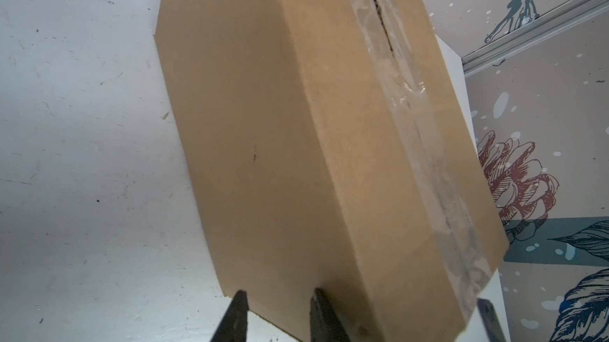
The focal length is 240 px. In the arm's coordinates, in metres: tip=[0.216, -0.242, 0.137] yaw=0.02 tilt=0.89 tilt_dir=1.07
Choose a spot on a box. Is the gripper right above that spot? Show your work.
Box: pixel (343, 199)
Where the gripper would land: (195, 266)
Offset right in the picture ≈ 0.008 m
Offset up in the picture ≈ 0.035 m
Picture right, in the arm's axes = (cos(yaw), sin(yaw)) = (cos(0.02), sin(0.02)) = (1.000, 0.020)
Picture up, in the arm's axes = (-sin(yaw), cos(yaw)) = (-0.020, 1.000)
Move = offset right × picture right + offset up × picture up = 0.008 × (1.000, 0.020) + 0.035 × (-0.020, 1.000) = (0.007, 0.035) m
New position = tip + move = (0.216, -0.242) + (0.007, 0.035) = (0.223, -0.207) m
Length of the move = √(0.007² + 0.035²) = 0.036 m
Lined up (within 0.02 m)? 0.036 ≥ 0.02, so no
